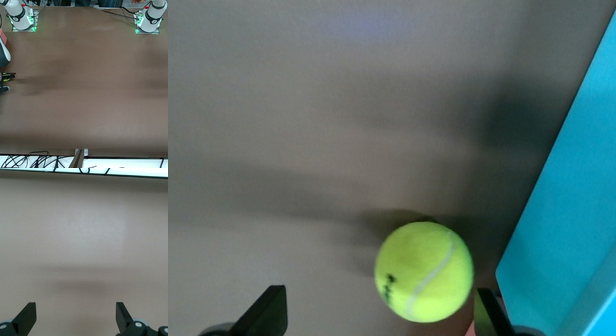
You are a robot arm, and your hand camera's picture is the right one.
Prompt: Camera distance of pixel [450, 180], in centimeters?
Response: Approximately 22 centimeters.

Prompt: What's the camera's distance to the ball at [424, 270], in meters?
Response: I'd estimate 0.19 meters.

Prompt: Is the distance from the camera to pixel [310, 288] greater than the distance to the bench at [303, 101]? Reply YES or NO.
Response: YES.

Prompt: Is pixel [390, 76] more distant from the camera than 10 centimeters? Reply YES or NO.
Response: YES.

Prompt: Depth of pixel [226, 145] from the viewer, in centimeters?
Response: Close to 20 centimeters.

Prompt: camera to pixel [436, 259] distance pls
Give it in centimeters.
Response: 19 centimeters from the camera.

